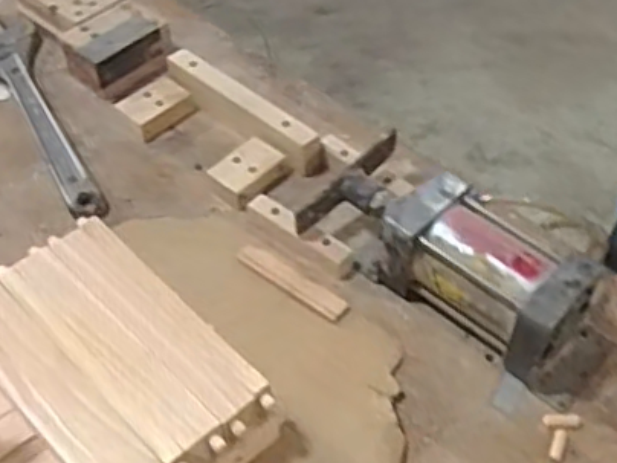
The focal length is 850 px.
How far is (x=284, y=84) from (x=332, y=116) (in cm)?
8.6

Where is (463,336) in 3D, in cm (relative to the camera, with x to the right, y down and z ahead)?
(15.0, 10.2, 81.9)

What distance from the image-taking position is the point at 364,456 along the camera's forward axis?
718 mm

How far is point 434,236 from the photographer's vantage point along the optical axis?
2.560 feet

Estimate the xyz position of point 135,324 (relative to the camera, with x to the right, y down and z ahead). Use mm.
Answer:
(-148, 80, 742)

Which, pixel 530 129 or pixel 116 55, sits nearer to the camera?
pixel 116 55

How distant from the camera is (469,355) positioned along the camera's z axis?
806mm

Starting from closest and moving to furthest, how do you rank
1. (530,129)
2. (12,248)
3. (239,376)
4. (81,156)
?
(239,376), (12,248), (81,156), (530,129)

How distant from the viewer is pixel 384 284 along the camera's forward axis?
85.5cm

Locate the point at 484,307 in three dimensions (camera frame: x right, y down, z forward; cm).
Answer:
(16.1, 7.0, 77.0)

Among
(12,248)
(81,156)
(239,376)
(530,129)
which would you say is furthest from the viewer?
(530,129)

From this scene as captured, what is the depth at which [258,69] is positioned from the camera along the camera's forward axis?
43.26 inches

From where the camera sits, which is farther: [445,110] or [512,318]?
[445,110]

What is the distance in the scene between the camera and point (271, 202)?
90.5 cm

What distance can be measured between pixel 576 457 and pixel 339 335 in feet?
0.79

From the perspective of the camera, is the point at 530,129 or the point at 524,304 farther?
the point at 530,129

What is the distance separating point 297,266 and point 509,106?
1.55 meters

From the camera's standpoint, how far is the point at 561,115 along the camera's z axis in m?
2.21

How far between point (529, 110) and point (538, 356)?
1621 mm

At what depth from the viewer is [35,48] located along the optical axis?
107.9 centimetres

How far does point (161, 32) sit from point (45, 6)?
0.16 meters

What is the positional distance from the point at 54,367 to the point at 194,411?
0.13 metres

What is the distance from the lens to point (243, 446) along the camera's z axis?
0.71 m
